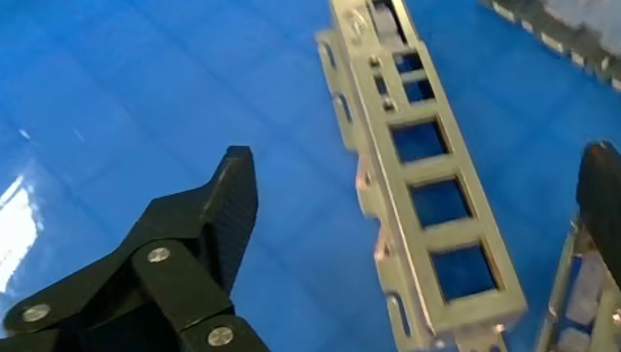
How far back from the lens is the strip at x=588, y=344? about 14.9 cm
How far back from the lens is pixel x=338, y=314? about 16.8 cm
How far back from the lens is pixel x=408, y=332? about 16.1 cm
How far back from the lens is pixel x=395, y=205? about 15.5 cm
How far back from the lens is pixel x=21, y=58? about 23.1 cm
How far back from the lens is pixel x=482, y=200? about 15.4 cm
